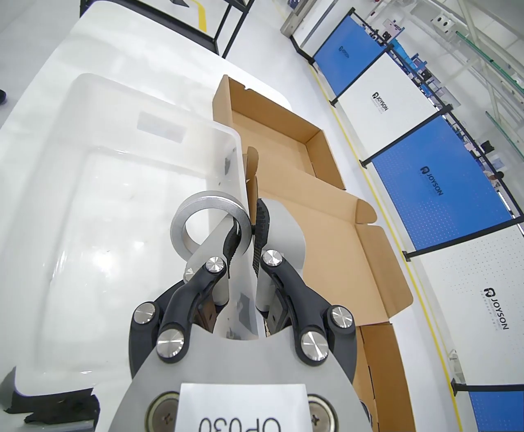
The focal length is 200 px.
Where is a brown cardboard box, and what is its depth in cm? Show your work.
Position in the image: (352, 266)
Edges: (235, 81), (403, 372)
Apparent size = sqrt((403 - 235)^2 + (372 - 81)^2) = 336 px
Physical size ≈ 65.3 cm
Distance = focal length * physical size / apparent size = 200 * 65.3 / 336 = 38.9 cm
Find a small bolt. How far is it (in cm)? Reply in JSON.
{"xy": [272, 257], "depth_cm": 9.3}
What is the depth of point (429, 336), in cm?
176.5
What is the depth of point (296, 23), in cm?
374.5
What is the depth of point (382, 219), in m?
2.217
